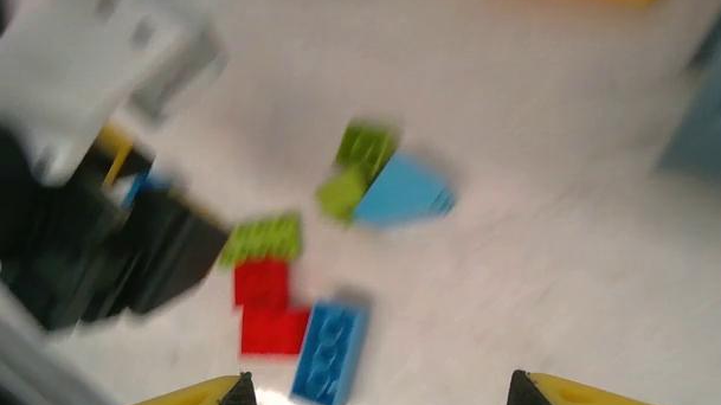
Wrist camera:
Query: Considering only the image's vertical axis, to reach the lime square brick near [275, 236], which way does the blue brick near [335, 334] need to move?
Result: up
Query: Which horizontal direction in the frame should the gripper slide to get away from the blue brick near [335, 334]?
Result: right
